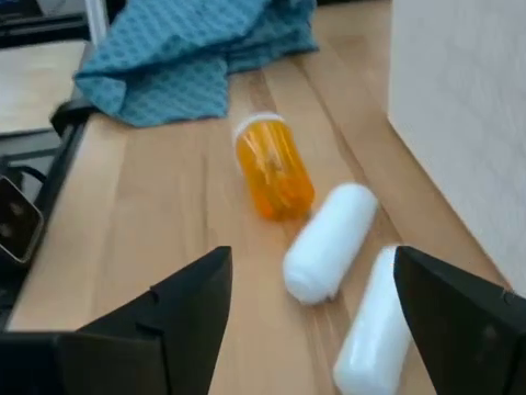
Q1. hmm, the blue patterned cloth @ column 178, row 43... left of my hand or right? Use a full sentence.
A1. Relative to the gripper, the blue patterned cloth @ column 178, row 43 is on the left.

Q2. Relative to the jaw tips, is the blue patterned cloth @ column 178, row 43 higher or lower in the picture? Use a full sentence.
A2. In the picture, the blue patterned cloth @ column 178, row 43 appears higher than the jaw tips.

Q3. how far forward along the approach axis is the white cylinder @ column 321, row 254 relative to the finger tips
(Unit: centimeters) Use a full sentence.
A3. The forward offset of the white cylinder @ column 321, row 254 from the gripper's fingertips along the approach axis is 7 cm.

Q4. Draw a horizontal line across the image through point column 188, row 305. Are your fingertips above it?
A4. Yes.

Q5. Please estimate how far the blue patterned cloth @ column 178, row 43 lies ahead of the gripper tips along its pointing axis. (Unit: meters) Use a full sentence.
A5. For the fingertips to be even with the blue patterned cloth @ column 178, row 43, the arm must advance 0.29 m.

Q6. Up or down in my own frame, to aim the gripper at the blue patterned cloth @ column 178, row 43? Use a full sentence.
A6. For pointing at the blue patterned cloth @ column 178, row 43, the required vertical shift in the gripper's own frame is up.

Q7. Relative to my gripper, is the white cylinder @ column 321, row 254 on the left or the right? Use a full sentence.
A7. Aligning the TCP with the white cylinder @ column 321, row 254 requires a shift to the right.

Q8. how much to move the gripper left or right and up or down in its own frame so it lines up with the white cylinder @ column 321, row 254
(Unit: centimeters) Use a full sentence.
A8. Aligning the claw with the white cylinder @ column 321, row 254 in the gripper's frame takes 1 cm right and 4 cm down.

